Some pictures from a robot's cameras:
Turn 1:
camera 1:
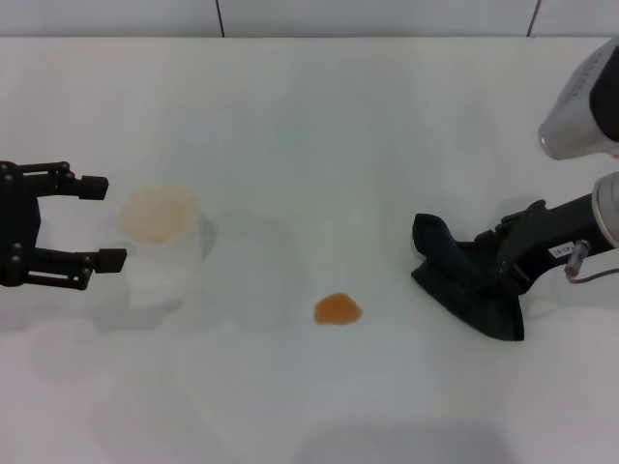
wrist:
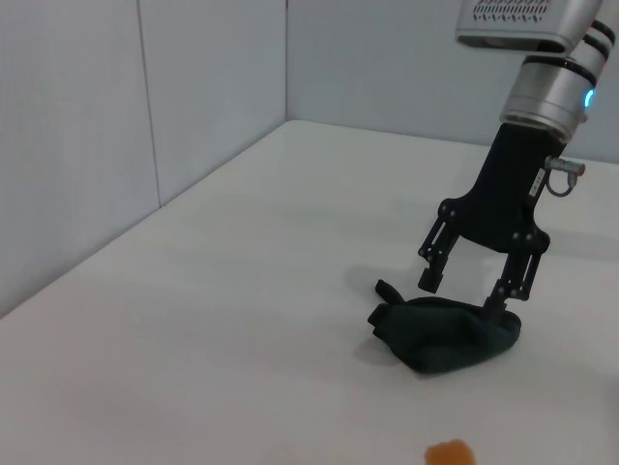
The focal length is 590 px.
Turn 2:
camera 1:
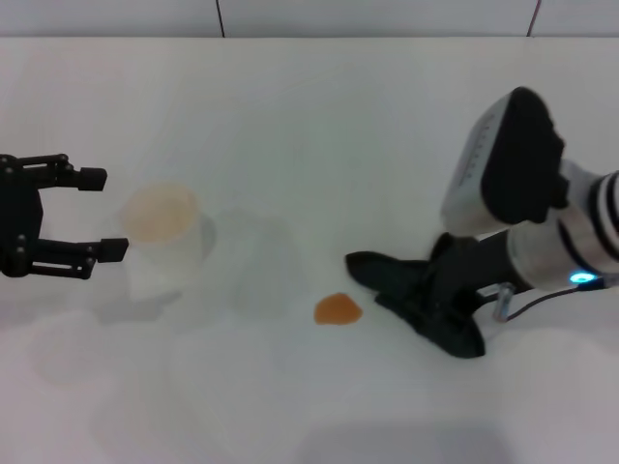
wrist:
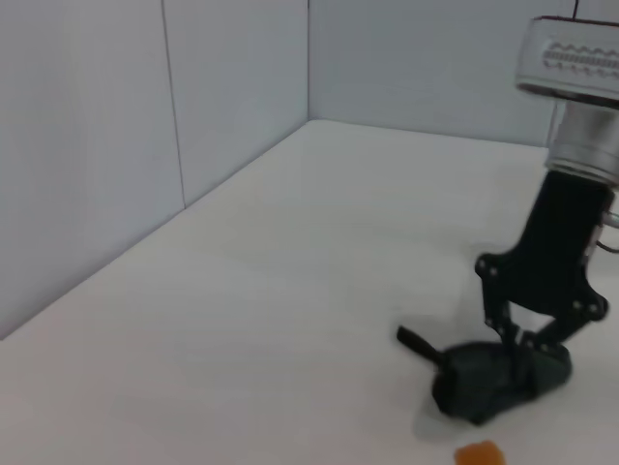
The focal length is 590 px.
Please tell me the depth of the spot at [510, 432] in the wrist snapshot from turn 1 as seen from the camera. 0.431 meters
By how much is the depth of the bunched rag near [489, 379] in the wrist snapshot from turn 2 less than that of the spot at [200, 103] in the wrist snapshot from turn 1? 0.361 meters
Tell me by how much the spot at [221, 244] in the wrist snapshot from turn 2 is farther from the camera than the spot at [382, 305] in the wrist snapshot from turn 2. 0.098 meters
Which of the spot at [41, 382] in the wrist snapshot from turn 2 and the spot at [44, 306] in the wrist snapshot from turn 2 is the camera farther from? The spot at [44, 306] in the wrist snapshot from turn 2
